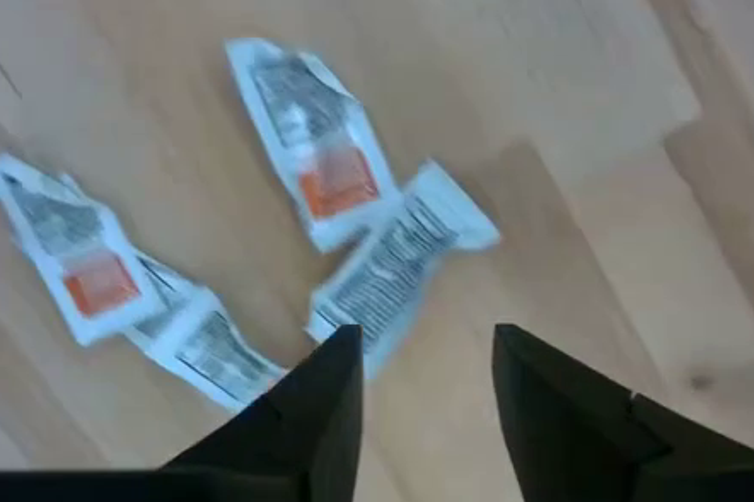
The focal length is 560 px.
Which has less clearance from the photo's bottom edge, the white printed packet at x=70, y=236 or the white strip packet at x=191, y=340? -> the white strip packet
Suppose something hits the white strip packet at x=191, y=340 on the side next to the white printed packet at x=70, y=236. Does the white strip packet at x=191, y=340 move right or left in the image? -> right
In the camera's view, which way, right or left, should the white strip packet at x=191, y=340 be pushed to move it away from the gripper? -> left
